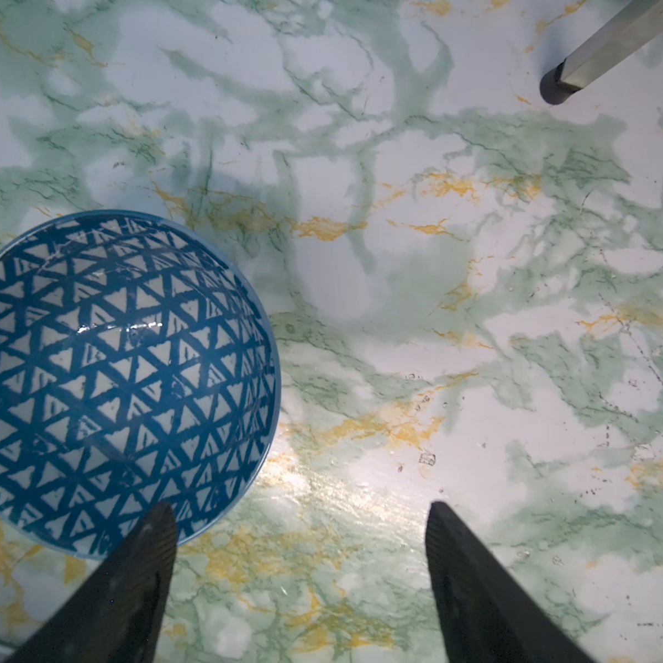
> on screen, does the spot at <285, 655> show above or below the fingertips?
The spot at <285, 655> appears below the fingertips in the photo.
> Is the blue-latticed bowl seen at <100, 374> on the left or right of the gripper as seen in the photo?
Left for the blue-latticed bowl seen at <100, 374>.
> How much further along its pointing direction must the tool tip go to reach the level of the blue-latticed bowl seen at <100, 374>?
That'd be 82 millimeters.
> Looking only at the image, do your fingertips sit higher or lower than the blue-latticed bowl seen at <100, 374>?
In the image, the fingertips appear lower than the blue-latticed bowl seen at <100, 374>.
